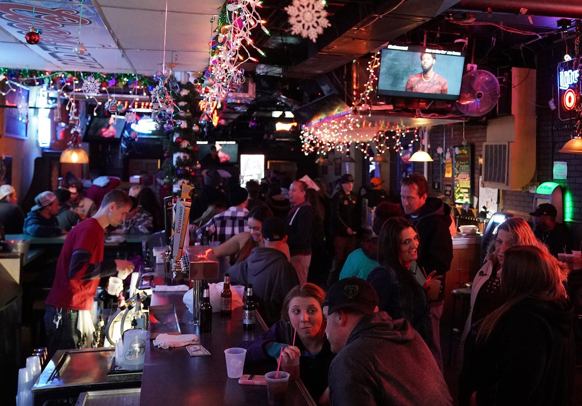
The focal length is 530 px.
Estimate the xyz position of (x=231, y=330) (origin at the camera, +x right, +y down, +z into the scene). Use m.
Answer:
(-0.34, 0.72, 2.97)

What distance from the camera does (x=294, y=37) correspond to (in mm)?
7492

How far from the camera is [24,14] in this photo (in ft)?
13.1

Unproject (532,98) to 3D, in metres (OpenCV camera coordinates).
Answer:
(3.49, -1.51, 7.66)

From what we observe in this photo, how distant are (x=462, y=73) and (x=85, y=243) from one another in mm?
5143

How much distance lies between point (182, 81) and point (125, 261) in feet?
13.2

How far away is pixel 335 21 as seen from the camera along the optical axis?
5.62 meters

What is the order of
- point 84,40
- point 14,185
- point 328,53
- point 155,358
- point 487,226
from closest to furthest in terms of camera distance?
point 155,358
point 84,40
point 328,53
point 487,226
point 14,185

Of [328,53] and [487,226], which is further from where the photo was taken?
[487,226]

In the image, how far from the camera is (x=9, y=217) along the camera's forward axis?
7297 millimetres

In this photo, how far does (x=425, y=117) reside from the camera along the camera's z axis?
7781mm

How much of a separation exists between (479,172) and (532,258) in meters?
6.58

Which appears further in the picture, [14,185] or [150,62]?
[14,185]

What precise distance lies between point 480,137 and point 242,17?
6.62 m

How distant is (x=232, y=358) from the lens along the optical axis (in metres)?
2.27

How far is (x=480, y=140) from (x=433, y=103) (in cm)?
166

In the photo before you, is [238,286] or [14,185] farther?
[14,185]

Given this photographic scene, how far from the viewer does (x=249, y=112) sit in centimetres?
1552

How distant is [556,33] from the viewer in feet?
22.9

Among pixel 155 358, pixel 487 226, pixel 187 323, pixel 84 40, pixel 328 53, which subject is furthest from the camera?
pixel 487 226

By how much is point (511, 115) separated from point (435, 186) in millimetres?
2933

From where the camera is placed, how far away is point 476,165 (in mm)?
8945

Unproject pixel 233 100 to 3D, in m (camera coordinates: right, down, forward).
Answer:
(-0.90, -1.59, 8.23)
